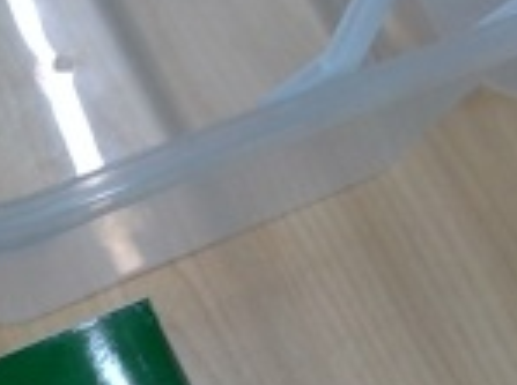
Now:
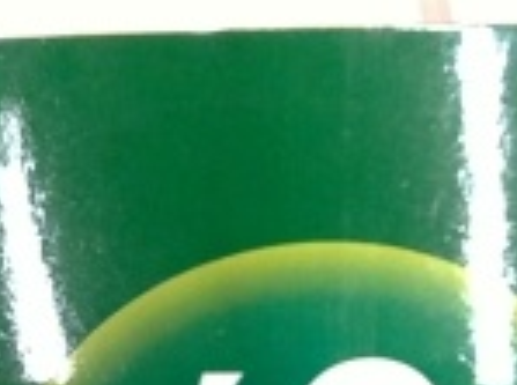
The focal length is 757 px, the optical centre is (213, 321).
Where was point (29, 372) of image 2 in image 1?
out of view
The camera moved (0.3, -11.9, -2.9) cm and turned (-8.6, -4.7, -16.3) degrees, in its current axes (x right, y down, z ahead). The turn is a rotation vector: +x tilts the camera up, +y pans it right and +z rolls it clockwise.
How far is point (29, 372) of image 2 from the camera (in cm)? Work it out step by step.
Match in image 1: out of view, so can't triangulate
Depth by eye ~ 6.5 cm
